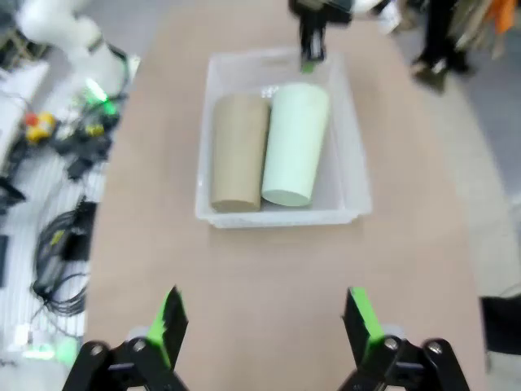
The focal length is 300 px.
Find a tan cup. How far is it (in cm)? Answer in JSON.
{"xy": [238, 151], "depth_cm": 36.5}
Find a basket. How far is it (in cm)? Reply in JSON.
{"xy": [281, 218], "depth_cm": 35.2}
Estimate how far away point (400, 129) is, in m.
0.463
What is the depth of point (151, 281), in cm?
38.7
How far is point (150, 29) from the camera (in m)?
1.950
